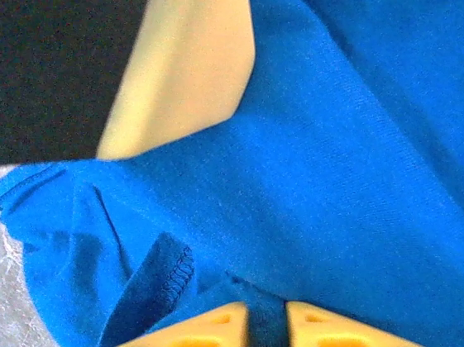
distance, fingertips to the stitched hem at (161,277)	45 millimeters
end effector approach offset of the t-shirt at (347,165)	16 millimeters
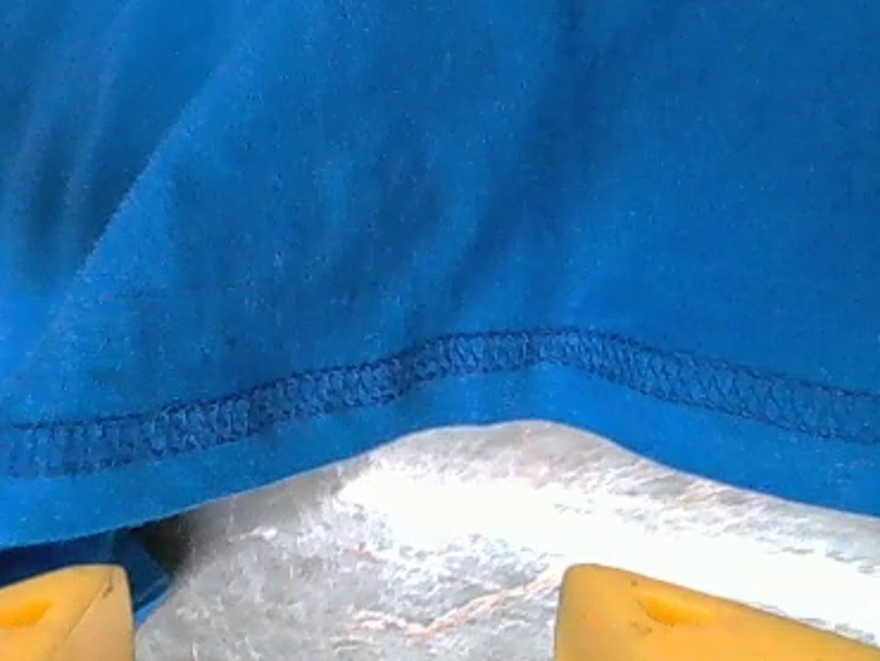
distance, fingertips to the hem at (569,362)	81 millimeters
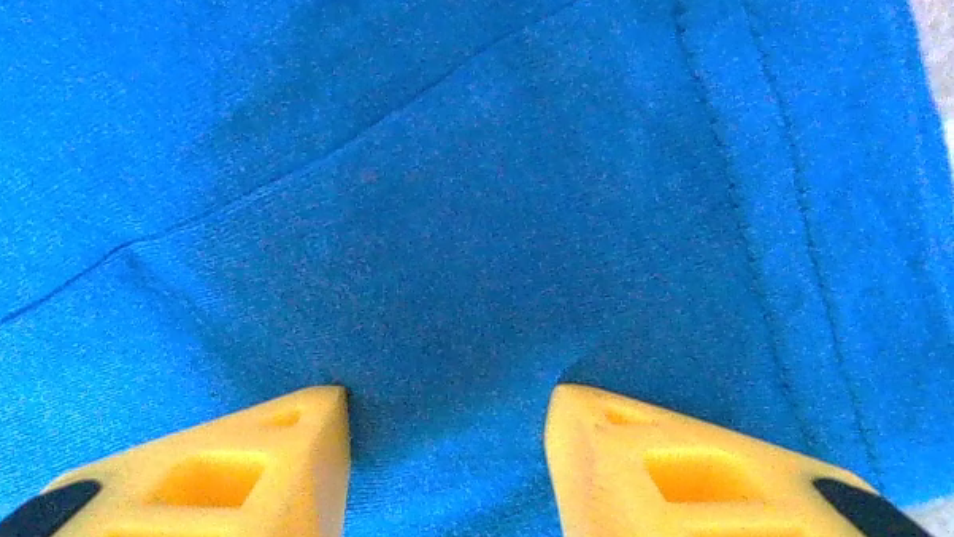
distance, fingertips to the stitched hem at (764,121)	60 millimeters
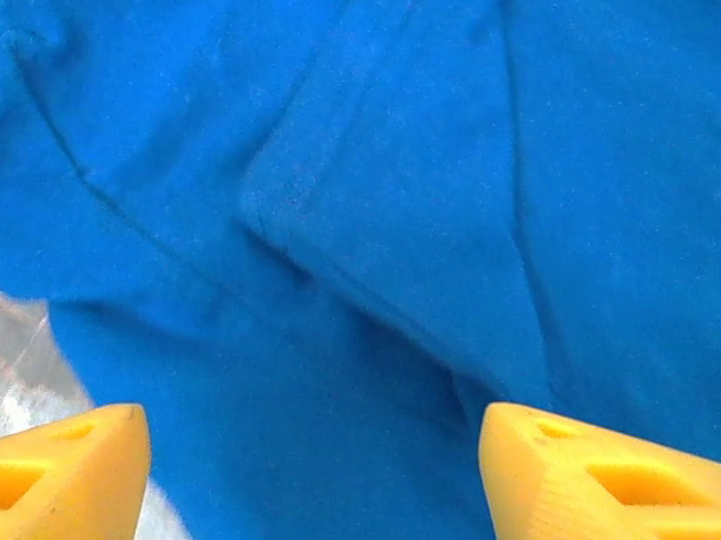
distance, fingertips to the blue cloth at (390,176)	90 millimeters
